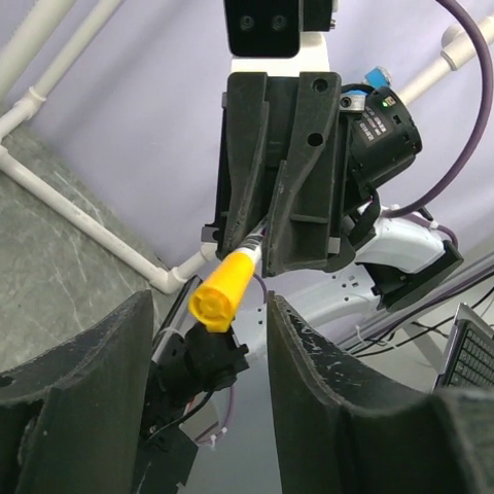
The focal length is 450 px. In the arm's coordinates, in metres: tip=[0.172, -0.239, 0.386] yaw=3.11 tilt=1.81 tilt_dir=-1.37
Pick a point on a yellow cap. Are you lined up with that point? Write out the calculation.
Yellow cap: pixel (215, 298)
Where the gripper would land if lowered straight down: (210, 301)
Error right in the image ~ -0.014 m
Error up in the image ~ -0.028 m
Image right, in the arm's axes = (cos(yaw), sin(yaw)) = (cos(3.11), sin(3.11)) = (-1.000, 0.032)
Image up, in the arm's axes = (-sin(yaw), cos(yaw)) = (-0.032, -1.000)
Move = error right * image right + error up * image up = -0.014 * (-1.000, 0.032) + (-0.028) * (-0.032, -1.000) = (0.015, 0.028) m
New position = tip + move = (0.172, -0.239) + (0.015, 0.028) = (0.187, -0.211) m
Length of the move = sqrt(0.015**2 + 0.028**2) = 0.032 m
Lined up (within 0.02 m)? 0.032 >= 0.02, so no
